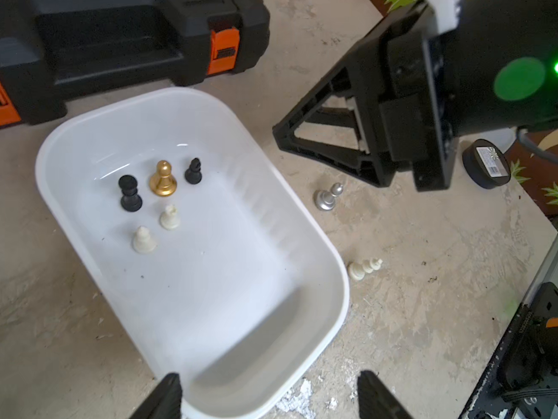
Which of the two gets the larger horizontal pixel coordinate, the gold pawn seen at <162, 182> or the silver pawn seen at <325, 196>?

the silver pawn

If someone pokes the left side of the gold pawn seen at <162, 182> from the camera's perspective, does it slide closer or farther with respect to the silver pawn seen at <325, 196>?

closer

